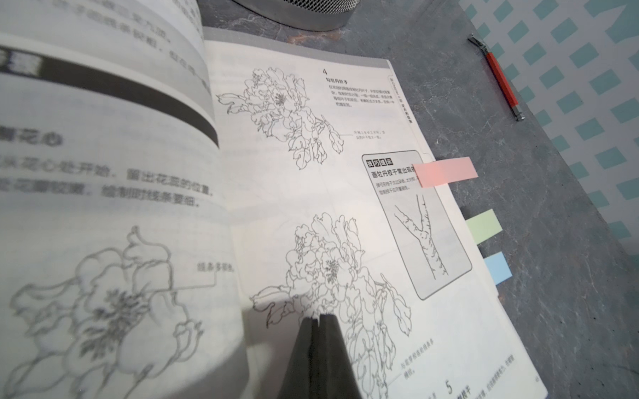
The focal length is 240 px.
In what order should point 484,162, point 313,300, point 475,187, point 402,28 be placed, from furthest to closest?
1. point 402,28
2. point 484,162
3. point 475,187
4. point 313,300

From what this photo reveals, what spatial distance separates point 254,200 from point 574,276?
1.201ft

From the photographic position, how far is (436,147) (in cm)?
24.3

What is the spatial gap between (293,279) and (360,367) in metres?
0.047

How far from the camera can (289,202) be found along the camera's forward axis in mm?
121

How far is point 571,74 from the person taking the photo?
0.464m

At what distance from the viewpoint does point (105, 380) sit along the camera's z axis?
54 millimetres

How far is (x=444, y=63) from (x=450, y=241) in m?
0.292

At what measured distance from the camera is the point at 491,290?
17.6 cm

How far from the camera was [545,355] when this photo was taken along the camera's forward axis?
0.195 metres

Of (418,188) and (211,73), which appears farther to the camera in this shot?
(418,188)

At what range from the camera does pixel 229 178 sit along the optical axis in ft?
0.368

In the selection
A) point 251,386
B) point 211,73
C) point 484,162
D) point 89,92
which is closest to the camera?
point 89,92

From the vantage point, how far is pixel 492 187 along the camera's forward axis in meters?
0.266

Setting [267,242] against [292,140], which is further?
[292,140]

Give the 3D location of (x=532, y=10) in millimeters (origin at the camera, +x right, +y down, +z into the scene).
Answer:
(439, -367, 495)

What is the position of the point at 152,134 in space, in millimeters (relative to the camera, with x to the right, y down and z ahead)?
(-53, -19, 74)

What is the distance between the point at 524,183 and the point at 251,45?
1.162 feet

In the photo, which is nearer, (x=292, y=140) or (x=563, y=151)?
(x=292, y=140)

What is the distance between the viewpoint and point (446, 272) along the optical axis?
0.156 meters

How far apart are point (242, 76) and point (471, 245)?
196 millimetres

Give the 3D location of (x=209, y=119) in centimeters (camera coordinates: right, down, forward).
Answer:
(-4.6, -3.1, 9.8)
